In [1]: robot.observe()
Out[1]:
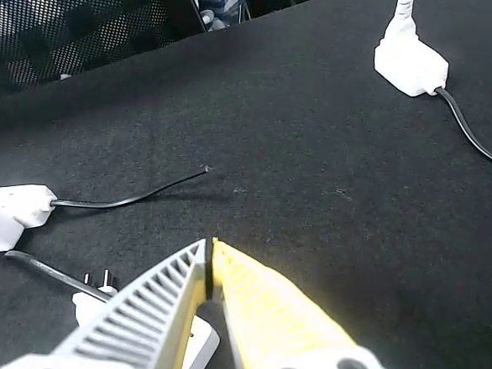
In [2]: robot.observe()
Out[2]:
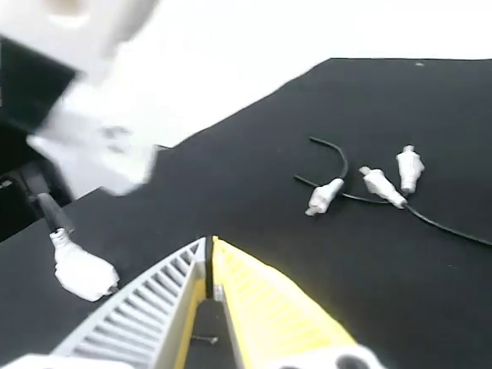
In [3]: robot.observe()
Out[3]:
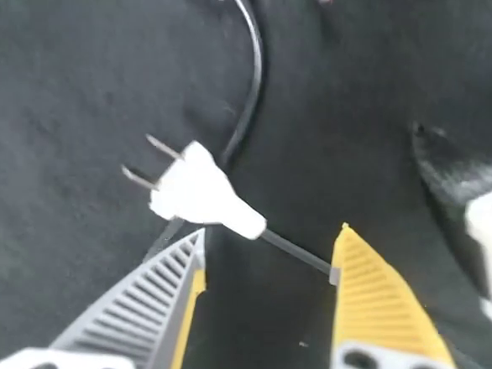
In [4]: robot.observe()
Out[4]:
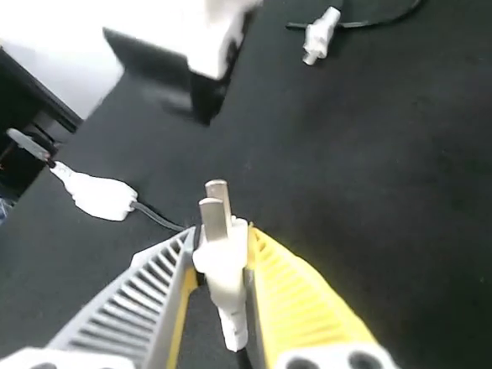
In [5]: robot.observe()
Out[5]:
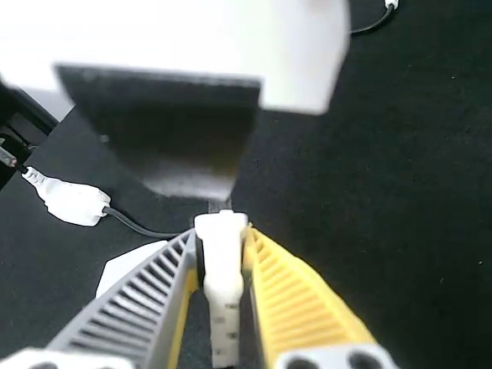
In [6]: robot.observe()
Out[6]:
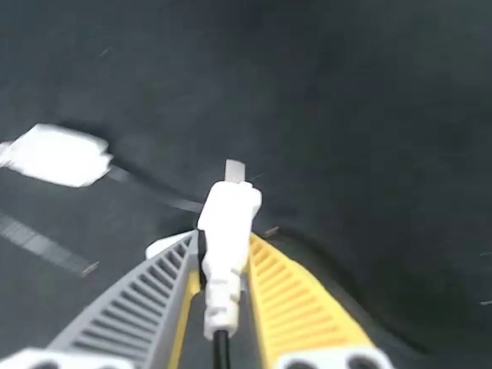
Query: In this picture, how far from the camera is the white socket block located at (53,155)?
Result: 9.7 in
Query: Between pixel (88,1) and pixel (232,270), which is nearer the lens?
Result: Pixel (232,270)
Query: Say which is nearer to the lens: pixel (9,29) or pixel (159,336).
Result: Pixel (159,336)
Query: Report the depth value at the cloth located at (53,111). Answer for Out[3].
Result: 4.9 in
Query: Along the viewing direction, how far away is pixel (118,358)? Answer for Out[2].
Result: 3.0 in
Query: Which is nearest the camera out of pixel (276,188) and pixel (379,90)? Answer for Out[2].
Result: Pixel (276,188)
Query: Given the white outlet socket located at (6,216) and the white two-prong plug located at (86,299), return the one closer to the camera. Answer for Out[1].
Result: The white two-prong plug
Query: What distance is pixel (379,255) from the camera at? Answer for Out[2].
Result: 11.6 in
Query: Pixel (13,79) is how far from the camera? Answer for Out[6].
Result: 10.6 in
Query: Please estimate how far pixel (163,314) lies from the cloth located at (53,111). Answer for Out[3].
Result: 3.1 in
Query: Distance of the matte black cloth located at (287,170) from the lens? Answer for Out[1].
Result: 10.2 in
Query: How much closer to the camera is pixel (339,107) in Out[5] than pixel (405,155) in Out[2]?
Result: 4.3 in
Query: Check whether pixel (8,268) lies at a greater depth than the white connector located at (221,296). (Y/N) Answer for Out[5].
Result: Y
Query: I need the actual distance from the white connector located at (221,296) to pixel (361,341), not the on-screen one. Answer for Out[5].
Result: 1.6 in
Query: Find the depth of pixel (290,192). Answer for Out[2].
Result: 15.2 in
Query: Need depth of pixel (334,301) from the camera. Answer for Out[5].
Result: 3.7 in
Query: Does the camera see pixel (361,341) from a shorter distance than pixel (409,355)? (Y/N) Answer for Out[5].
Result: Y
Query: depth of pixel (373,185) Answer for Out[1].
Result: 9.3 in
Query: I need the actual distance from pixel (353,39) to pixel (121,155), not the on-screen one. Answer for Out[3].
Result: 3.6 in
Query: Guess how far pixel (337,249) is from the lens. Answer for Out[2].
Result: 12.1 in
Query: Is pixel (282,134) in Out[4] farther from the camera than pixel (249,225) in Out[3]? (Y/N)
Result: Y
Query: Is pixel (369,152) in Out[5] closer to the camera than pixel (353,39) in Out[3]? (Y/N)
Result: N
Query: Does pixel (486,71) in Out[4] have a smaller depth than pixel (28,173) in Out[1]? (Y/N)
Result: Y
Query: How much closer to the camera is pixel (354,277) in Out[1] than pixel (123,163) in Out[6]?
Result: 2.4 in
